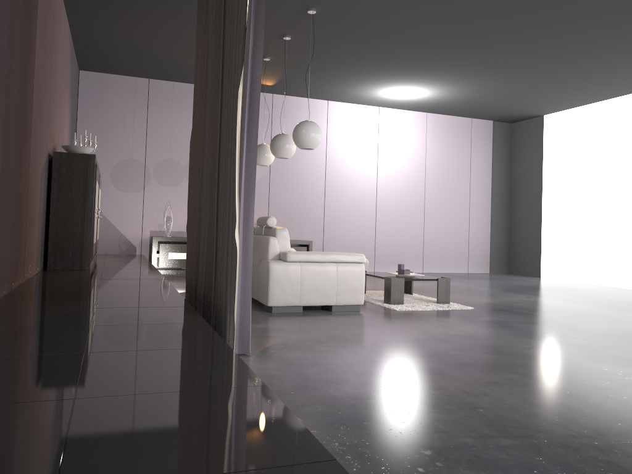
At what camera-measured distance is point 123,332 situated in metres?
2.22

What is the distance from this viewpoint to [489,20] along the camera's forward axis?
5.73 metres

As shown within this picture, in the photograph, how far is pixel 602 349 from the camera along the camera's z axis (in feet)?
12.1

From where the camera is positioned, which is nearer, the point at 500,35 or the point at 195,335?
the point at 195,335

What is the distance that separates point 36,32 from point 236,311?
2709mm

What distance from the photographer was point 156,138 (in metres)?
8.54

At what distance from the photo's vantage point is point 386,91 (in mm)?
8763

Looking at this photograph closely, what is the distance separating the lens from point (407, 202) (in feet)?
33.0

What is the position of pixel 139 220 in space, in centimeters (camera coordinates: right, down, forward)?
(-272, 16, 842)

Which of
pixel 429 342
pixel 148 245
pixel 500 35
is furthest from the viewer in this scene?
pixel 148 245

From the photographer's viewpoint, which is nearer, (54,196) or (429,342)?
(429,342)

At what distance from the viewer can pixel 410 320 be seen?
184 inches

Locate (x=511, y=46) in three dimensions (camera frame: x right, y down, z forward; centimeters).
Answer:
(233, -195, 651)

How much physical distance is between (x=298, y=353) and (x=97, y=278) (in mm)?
1942

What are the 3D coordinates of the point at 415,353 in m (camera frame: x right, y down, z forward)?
(0.61, 0.89, 3.37)

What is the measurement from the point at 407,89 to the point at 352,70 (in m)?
1.35

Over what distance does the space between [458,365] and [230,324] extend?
1.34 metres

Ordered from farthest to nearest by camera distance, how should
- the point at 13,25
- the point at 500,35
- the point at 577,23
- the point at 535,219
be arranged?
the point at 535,219
the point at 500,35
the point at 577,23
the point at 13,25

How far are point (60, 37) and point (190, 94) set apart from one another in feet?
10.9

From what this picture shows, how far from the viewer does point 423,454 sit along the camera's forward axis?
6.05 feet

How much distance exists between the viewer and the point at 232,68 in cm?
298

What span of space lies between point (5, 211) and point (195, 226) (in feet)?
4.23

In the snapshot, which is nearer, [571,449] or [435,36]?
[571,449]
